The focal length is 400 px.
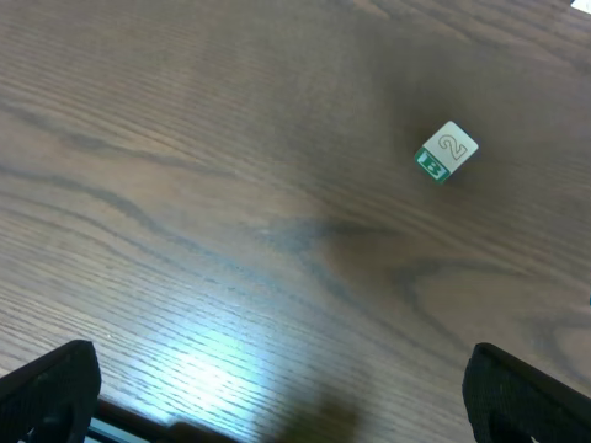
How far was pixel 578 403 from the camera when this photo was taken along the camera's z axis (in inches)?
2.65

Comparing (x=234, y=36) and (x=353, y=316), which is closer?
(x=353, y=316)

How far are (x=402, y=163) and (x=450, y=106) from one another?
65 mm

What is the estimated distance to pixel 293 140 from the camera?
1.101ft

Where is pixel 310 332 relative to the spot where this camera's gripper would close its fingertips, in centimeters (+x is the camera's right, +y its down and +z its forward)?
(1.7, 5.2, 21.3)

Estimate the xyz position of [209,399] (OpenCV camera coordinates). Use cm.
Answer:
(-6.5, 13.6, 30.1)

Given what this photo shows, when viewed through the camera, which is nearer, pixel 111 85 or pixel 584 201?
pixel 584 201

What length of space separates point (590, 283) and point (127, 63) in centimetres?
42.2

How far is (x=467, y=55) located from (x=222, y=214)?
24.9 centimetres

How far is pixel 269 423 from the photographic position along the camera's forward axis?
11.69 inches

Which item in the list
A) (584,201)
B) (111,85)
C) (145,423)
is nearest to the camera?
(145,423)

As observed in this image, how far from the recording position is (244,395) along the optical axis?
0.986 ft

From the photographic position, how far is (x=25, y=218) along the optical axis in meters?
0.327

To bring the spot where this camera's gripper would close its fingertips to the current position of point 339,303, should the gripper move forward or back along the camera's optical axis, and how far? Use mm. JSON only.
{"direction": "forward", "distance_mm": 217}

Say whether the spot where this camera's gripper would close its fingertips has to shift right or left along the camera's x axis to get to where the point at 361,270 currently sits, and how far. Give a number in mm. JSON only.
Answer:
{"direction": "right", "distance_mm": 57}

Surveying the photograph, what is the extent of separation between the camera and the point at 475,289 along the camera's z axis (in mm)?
312

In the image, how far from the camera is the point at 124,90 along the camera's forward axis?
346 mm

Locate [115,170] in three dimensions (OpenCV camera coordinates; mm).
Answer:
(-154, -44, 333)

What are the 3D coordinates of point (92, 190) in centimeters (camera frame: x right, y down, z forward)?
(-17.2, -2.7, 33.1)

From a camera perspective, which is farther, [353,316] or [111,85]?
[111,85]

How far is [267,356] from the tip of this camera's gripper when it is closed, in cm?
22.2

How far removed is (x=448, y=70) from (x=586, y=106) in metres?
0.115

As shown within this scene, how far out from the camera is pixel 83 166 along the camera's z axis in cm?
33.5

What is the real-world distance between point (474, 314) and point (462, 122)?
155 mm

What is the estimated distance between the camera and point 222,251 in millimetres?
320

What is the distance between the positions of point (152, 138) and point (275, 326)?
0.620ft

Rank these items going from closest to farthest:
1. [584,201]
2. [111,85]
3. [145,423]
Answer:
[145,423] → [584,201] → [111,85]
